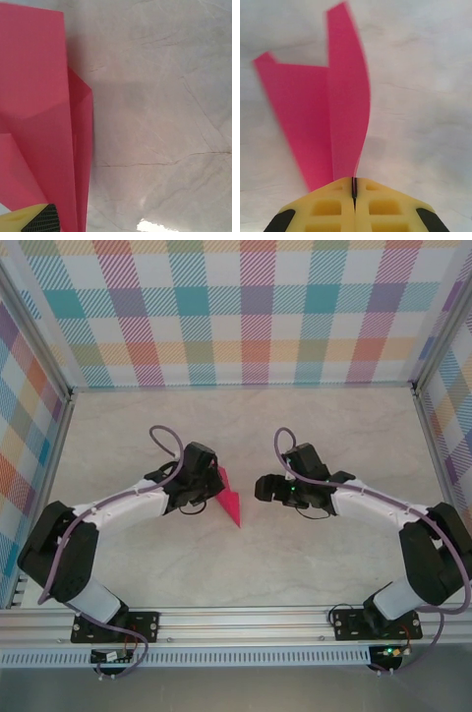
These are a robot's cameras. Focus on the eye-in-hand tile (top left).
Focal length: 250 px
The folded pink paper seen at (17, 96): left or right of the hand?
Left
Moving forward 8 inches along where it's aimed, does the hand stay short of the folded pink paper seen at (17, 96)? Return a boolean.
False
